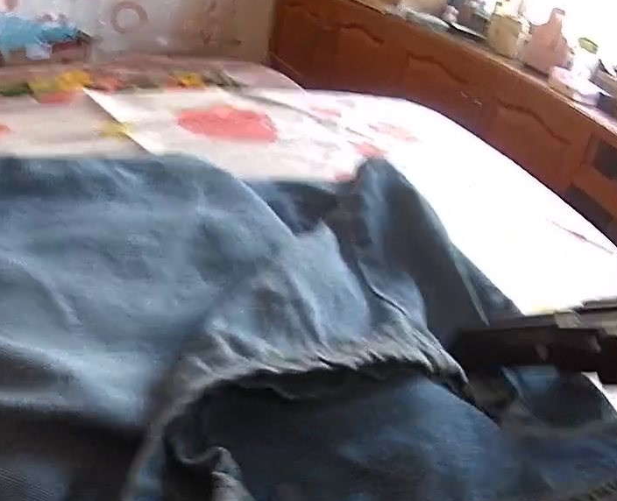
depth of the spot at (x=8, y=39)
Report lengths in cm.
=> It's about 156.4 centimetres away.
Which one is deeper in the image, the spot at (x=410, y=24) or the spot at (x=209, y=198)?
=> Probably the spot at (x=410, y=24).
How far is the spot at (x=149, y=322) from the spot at (x=8, y=39), in cm?
=> approx 187.5 centimetres
Which is farther away in this picture, the spot at (x=317, y=251) or the spot at (x=165, y=469)?
=> The spot at (x=317, y=251) is further.
So is the spot at (x=141, y=217) further from the camera than 30 centimetres, would you say? (Y/N)
=> N
Could you estimate how far the spot at (x=149, y=322) is from the camera, in cm?
=> It's about 13.6 centimetres away.
How far are the spot at (x=209, y=198) and the spot at (x=141, y=217) from each other, in cm?
=> Around 3.1 centimetres.
